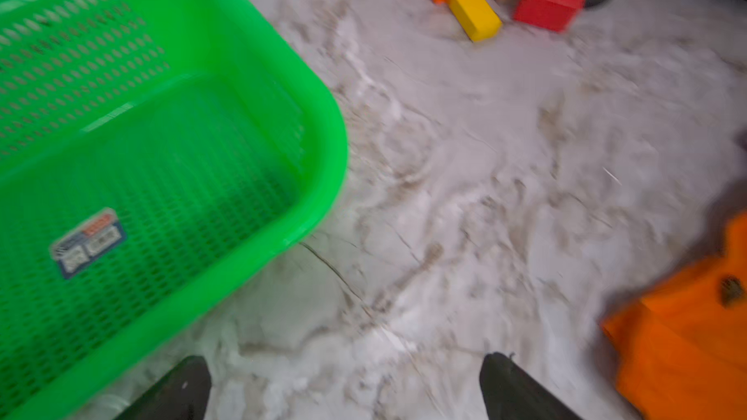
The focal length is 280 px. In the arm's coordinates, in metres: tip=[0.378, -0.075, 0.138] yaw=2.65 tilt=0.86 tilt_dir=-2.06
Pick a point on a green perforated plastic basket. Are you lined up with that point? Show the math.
Green perforated plastic basket: pixel (139, 102)
Spot straight below the gripper: (348, 347)
Gap right in the image ~ -0.200 m
Gap up in the image ~ 0.204 m
Image right, in the arm's axes = (cos(yaw), sin(yaw)) = (cos(2.65), sin(2.65)) = (-0.882, 0.472)
Image up, in the arm's axes = (-sin(yaw), cos(yaw)) = (-0.472, -0.882)
Move = gap right * image right + gap up * image up = -0.200 * (-0.882, 0.472) + 0.204 * (-0.472, -0.882) = (0.080, -0.274) m
New position = tip + move = (0.378, -0.075) + (0.080, -0.274) = (0.458, -0.349) m
Length of the move = sqrt(0.080**2 + (-0.274)**2) = 0.285 m
Lined up (within 0.02 m)? 0.285 >= 0.02, so no
